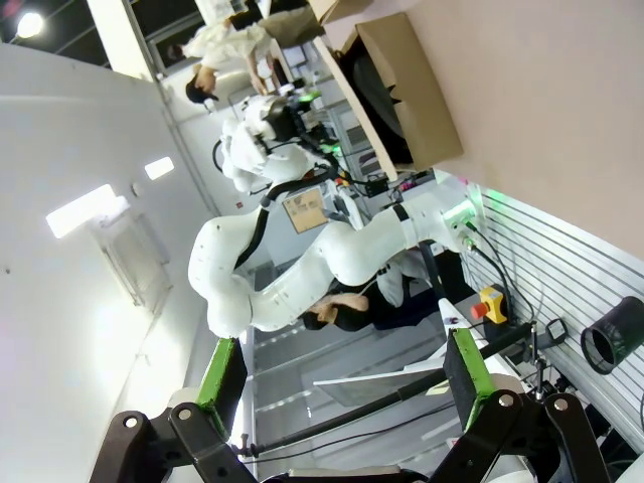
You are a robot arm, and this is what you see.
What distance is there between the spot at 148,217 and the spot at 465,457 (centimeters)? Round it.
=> 376 centimeters
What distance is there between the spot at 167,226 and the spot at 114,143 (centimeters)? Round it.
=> 112 centimeters
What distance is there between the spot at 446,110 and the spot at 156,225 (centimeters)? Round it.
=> 362 centimeters
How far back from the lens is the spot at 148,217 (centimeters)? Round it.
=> It's 337 centimeters away.
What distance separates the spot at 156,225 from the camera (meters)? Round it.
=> The camera is 3.58 meters from the spot at 156,225.
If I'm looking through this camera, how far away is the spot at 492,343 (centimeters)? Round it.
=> Roughly 60 centimeters.
